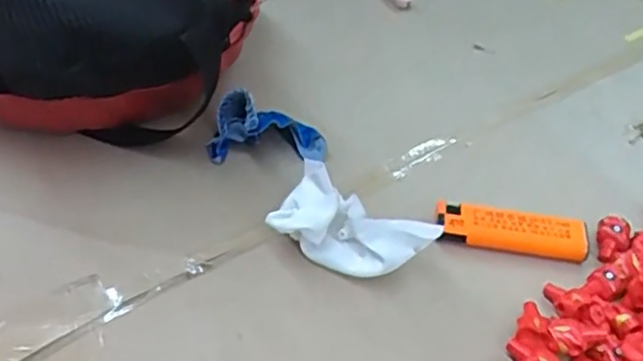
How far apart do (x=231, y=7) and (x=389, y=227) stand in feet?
0.53

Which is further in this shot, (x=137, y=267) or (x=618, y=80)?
(x=618, y=80)

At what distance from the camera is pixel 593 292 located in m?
0.33

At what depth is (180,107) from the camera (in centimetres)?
42.2

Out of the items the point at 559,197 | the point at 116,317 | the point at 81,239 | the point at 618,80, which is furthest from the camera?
the point at 618,80

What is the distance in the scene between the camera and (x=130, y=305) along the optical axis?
1.080 ft

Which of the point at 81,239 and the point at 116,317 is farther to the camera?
the point at 81,239

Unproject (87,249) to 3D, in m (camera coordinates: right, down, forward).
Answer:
(-0.125, 0.037, 0.353)

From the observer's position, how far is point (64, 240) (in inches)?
14.19

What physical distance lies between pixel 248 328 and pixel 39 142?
19.5cm

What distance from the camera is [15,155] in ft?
1.35

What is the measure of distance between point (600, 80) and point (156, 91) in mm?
317

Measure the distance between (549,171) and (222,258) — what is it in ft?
0.69

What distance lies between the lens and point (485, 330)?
0.32 m

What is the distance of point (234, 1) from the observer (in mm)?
382

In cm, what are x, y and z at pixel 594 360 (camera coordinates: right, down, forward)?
(12.6, 8.3, 30.3)

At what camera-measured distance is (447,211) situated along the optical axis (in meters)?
0.36

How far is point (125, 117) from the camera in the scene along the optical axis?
409mm

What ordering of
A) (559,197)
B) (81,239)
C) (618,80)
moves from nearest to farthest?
(81,239)
(559,197)
(618,80)

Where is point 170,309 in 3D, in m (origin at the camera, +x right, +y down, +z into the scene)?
(-0.075, 0.064, 0.326)

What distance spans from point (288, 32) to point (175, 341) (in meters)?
0.28

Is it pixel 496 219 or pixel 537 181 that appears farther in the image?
pixel 537 181

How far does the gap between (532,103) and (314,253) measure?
208 mm
